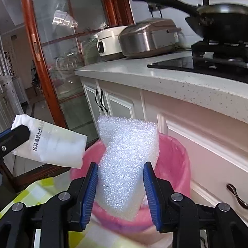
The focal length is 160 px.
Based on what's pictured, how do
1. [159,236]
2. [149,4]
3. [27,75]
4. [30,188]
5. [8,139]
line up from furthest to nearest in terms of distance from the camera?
[27,75] → [149,4] → [30,188] → [159,236] → [8,139]

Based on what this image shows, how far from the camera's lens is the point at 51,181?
432mm

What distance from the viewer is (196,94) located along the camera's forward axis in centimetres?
25.4

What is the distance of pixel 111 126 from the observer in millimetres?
155

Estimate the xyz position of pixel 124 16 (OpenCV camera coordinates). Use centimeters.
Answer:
(1.3, -92.8, 114.3)

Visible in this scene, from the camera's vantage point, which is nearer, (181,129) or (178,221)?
(178,221)

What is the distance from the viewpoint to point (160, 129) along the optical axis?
44.9 centimetres

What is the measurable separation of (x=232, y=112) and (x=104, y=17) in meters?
1.384

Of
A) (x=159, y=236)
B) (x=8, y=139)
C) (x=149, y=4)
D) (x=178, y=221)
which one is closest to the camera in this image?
(x=178, y=221)

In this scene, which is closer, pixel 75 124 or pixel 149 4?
pixel 149 4

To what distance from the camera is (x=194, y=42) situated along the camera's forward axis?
30.96 inches

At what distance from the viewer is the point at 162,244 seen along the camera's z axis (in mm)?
204

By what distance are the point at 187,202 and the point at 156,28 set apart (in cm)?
80.9

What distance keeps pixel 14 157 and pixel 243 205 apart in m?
2.245

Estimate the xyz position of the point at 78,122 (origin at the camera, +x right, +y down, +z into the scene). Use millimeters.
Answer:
(-406, -12, 1394)

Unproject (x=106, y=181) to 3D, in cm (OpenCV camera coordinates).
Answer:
(-1.4, 4.6, 11.9)

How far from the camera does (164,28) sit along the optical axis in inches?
27.41

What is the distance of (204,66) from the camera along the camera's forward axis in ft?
1.136

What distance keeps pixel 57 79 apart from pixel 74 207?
1.279 m

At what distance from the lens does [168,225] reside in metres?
0.063

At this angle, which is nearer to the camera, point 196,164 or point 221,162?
point 221,162

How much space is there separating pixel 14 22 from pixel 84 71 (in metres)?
4.161

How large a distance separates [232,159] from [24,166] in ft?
6.229
